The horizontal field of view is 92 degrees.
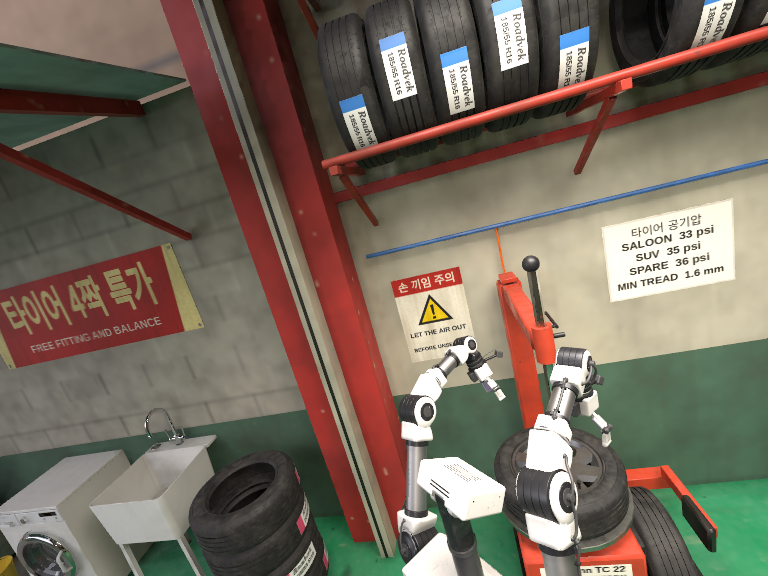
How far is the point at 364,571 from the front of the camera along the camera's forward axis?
2373mm

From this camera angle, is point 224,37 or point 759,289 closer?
point 224,37

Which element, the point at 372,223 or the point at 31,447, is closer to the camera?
the point at 372,223

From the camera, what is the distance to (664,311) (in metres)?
2.077

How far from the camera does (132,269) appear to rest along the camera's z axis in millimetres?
2488

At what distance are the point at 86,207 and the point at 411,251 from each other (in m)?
2.144

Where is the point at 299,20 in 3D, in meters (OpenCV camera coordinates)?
(-0.441, -1.395, 1.924)

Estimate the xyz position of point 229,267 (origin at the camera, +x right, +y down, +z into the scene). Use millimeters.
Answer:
(-1000, -133, 2388)

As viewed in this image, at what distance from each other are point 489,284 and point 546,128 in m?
0.872

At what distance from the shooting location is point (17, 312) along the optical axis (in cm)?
273.4

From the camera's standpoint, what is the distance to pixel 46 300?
266.5 centimetres

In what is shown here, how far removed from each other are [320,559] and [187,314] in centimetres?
181.6

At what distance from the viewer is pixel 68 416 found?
297.0 cm

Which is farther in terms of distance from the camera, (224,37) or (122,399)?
(122,399)

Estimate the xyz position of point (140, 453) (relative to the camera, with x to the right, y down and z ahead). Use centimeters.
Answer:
(-195.9, 133.1, 296.7)

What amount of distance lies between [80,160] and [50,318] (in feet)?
3.999

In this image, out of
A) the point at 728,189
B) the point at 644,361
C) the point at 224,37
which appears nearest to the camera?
the point at 224,37

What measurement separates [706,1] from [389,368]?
215.1 centimetres

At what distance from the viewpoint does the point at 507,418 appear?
240.6 centimetres

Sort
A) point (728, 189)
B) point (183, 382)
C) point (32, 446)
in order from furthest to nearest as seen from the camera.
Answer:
1. point (32, 446)
2. point (183, 382)
3. point (728, 189)

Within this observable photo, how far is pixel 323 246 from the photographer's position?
2.005 meters

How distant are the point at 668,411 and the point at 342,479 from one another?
207.7cm

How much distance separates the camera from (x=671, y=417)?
224.4 centimetres
